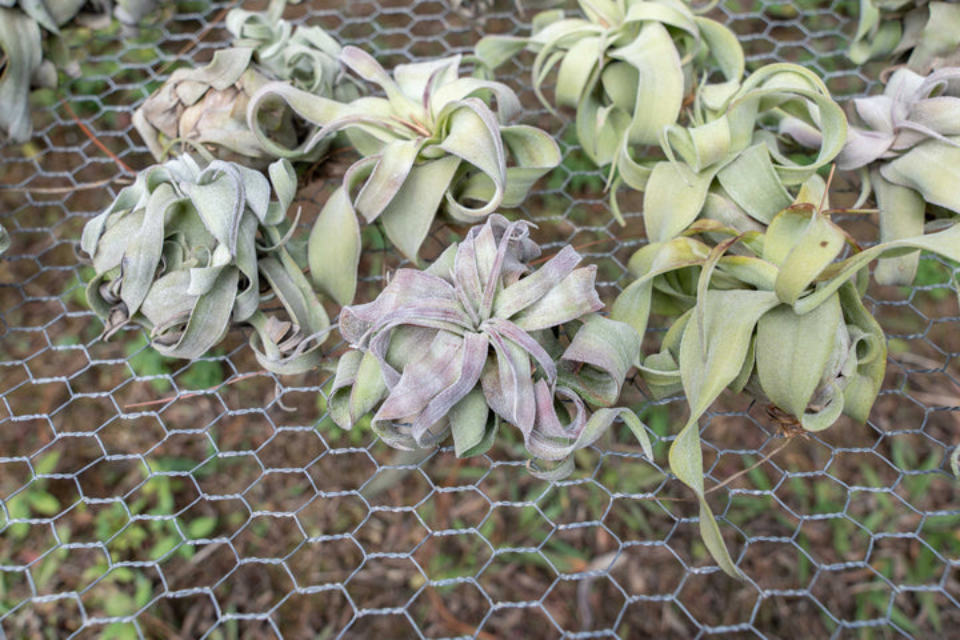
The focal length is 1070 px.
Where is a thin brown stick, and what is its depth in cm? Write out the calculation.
Pixel: (195, 392)
Edges: (124, 408), (266, 372)
Size in pixels = √((266 - 124)² + (408 - 372)²) = 146 px
Real size ≈ 6.9 cm
Distance = focal length · real size / size in pixels = 1070 · 6.9 / 146 = 50.6 cm
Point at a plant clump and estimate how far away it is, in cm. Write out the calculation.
Pixel: (487, 354)
Edges: (346, 354), (639, 351)
Size in pixels = √((639 - 346)² + (354 - 351)²) = 293 px
Real size ≈ 11.5 cm
Distance = focal length · real size / size in pixels = 1070 · 11.5 / 293 = 42.0 cm
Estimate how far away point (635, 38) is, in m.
0.51
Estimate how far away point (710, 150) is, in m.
0.46
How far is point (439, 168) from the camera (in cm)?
46.3
